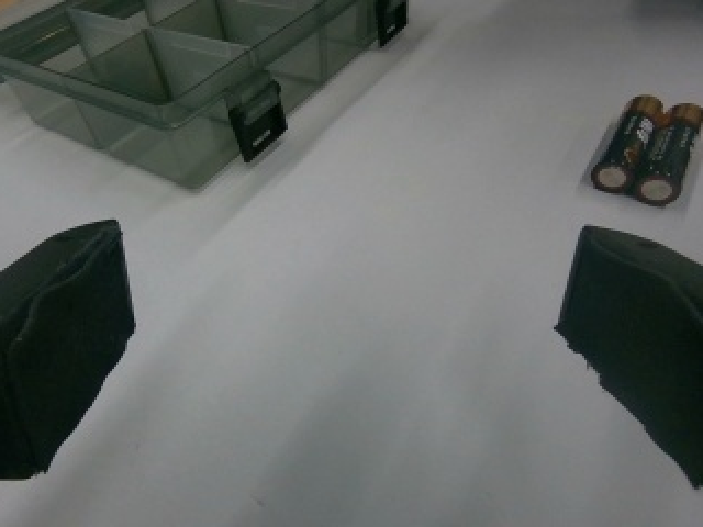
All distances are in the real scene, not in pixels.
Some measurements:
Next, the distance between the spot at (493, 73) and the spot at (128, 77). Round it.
18 cm.
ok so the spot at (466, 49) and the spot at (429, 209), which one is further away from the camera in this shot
The spot at (466, 49).
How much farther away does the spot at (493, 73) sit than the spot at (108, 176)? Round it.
4 cm.
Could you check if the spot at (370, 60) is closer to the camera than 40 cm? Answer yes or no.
Yes.
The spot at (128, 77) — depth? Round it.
21 cm.
